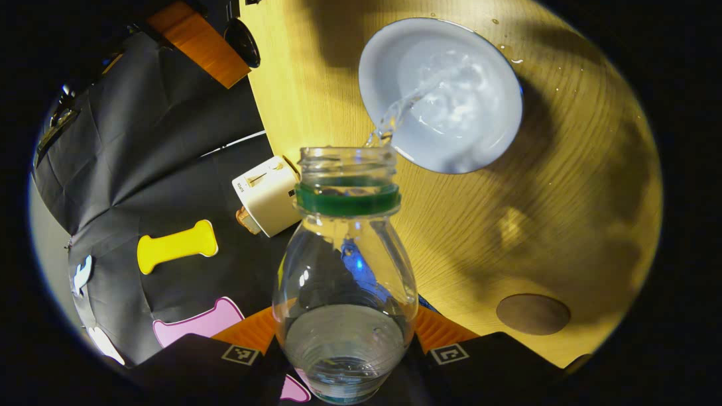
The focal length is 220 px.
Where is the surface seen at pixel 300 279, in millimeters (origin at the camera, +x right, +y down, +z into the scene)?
(-23, 35, 76)

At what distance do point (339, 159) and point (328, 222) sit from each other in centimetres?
2.6

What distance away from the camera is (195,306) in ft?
1.103

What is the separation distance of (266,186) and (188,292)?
38.7 centimetres

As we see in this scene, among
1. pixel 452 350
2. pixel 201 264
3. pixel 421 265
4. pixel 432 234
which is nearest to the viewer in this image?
pixel 452 350

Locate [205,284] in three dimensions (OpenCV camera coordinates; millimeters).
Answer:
(-384, 235, 389)

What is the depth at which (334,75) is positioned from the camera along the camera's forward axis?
0.614 ft

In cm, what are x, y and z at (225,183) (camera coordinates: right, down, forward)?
(-38.5, -6.4, 51.7)

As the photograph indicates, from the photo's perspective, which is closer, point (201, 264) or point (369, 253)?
point (369, 253)

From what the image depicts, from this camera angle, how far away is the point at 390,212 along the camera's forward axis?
0.080m

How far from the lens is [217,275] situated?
0.413m

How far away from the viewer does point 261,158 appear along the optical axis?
1.920ft

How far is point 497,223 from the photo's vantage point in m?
0.156

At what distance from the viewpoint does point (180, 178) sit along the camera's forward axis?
1.530 ft

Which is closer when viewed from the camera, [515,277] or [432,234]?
[515,277]

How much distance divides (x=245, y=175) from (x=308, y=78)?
0.313 meters

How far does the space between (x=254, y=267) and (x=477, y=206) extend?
500mm

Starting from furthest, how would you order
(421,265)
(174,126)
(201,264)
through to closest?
(174,126)
(201,264)
(421,265)

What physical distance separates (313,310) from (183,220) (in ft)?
1.943

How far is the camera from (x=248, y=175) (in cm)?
43.4

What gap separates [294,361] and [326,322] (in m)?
0.029

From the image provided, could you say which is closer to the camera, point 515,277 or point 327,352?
point 327,352

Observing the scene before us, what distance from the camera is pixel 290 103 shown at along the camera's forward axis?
0.315 m
